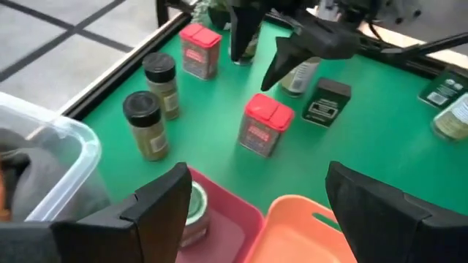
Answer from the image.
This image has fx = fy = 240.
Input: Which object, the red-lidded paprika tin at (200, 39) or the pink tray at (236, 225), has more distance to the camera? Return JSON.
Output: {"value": "red-lidded paprika tin"}
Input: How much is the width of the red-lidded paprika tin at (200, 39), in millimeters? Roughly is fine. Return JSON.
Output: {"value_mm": 68}
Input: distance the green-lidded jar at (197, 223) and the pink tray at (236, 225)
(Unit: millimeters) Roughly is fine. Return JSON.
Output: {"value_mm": 109}
